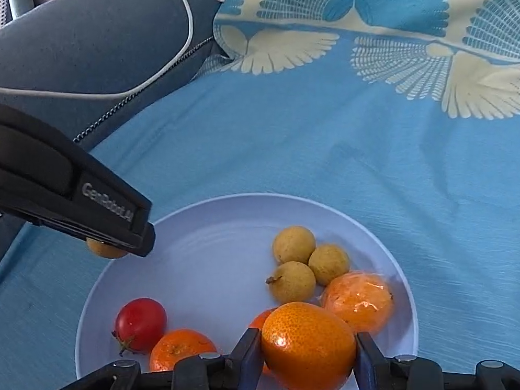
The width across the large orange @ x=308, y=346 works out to 31 mm.
